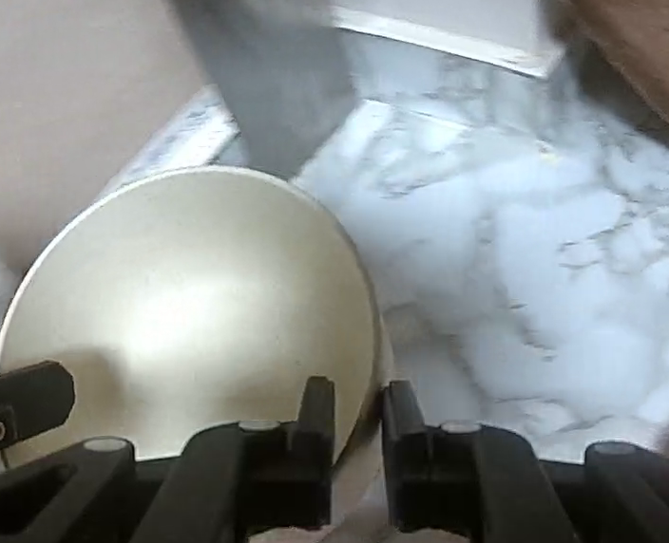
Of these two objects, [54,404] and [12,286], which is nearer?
[54,404]

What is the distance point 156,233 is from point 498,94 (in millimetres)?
242

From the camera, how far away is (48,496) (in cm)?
8.3

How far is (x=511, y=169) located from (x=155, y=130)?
0.195 metres

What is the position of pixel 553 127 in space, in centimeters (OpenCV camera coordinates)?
(12.2, -7.9, 37.5)

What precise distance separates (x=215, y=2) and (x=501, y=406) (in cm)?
23.7

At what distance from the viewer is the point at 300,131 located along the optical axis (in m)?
0.413

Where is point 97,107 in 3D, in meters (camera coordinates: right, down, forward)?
(-0.114, -0.077, 0.321)

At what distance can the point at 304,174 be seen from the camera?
422 mm

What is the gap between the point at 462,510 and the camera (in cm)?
9.9

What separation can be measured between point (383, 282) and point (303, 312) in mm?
174

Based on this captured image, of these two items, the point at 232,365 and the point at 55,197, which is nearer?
the point at 232,365

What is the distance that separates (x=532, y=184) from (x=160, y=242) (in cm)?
24.0

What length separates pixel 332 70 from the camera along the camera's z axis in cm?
41.3

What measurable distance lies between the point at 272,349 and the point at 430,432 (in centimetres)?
9.5

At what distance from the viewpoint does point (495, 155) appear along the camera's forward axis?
0.393 m

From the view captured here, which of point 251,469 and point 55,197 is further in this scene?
point 55,197

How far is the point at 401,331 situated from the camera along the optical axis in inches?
13.61

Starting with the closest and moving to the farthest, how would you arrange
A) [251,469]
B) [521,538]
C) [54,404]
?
1. [521,538]
2. [251,469]
3. [54,404]

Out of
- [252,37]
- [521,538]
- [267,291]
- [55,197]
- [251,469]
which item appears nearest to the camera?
[521,538]

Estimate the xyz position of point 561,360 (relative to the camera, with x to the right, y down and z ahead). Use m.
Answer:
(0.104, 0.042, 0.314)

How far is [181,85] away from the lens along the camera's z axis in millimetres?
359

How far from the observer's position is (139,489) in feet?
0.301
